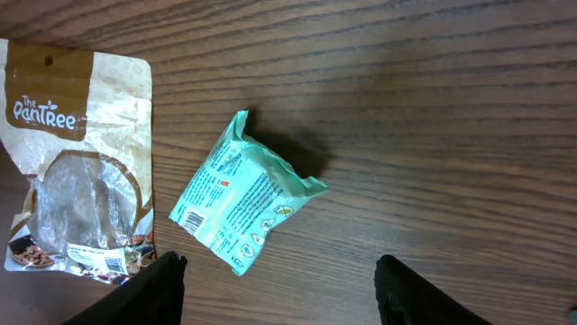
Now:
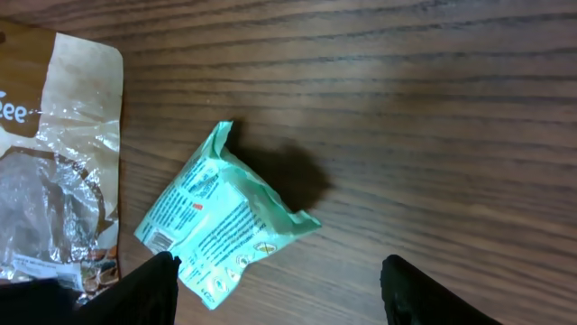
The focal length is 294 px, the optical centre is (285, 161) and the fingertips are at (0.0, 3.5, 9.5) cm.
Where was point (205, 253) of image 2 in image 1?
[232, 223]
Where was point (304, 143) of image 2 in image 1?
[307, 122]
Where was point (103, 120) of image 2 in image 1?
[137, 121]
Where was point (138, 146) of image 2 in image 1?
[167, 141]
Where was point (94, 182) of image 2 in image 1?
[132, 176]
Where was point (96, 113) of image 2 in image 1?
[131, 115]
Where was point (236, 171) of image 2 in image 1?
[255, 149]
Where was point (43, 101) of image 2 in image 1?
[88, 109]
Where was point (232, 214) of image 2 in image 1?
[254, 185]
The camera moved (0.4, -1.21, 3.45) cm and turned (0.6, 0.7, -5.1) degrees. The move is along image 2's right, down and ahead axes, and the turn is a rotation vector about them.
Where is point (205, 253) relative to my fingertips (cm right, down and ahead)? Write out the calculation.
Match in image 1: (232, 223)
Lens distortion: small
Without the rotation = (232, 223) rotated by (-0.6, -0.7, 5.1) degrees = (223, 221)
Disparity in y = 221 - 253 = -32 px
Pixels from centre = 221 - 161 = 60 px
Depth = (focal length * move down - pixels from centre * move ahead) / disparity = (294 * (-1.21) - 60 * 3.45) / (-32) = (-355.74 - 207) / (-32) = -562.74 / (-32) = 17.6 cm
Right of the camera = (x - centre x) * depth / focal length = (205 - 285) * 17.6 / 294 = -4.8 cm
Down from the camera = (y - centre y) * depth / focal length = (253 - 161) * 17.6 / 294 = 5.5 cm
From the fingertips = (right, down, depth) - fingertips = (-4.8, 5.5, 17.6) - (0.0, 3.5, 9.5) = (-4.8, 2.0, 8.1) cm
Between the fingers? no
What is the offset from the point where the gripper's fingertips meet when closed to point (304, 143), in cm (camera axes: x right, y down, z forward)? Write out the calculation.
Match in image 1: (307, 122)
Lens distortion: small
Without the rotation = (307, 122) rotated by (-0.6, -0.7, 5.1) degrees = (307, 127)
Disparity in y = 127 - 143 = -16 px
Pixels from centre = 127 - 161 = -34 px
Depth = (focal length * move down - pixels from centre * move ahead) / disparity = (294 * (-1.21) - (-34) * 3.45) / (-16) = (-355.74 - (-117.3)) / (-16) = -238.44 / (-16) = 14.9 cm
Right of the camera = (x - centre x) * depth / focal length = (304 - 285) * 14.9 / 294 = 1.0 cm
Down from the camera = (y - centre y) * depth / focal length = (143 - 161) * 14.9 / 294 = -0.9 cm
From the fingertips = (right, down, depth) - fingertips = (1.0, -0.9, 14.9) - (0.0, 3.5, 9.5) = (1.0, -4.4, 5.4) cm
Between the fingers? no
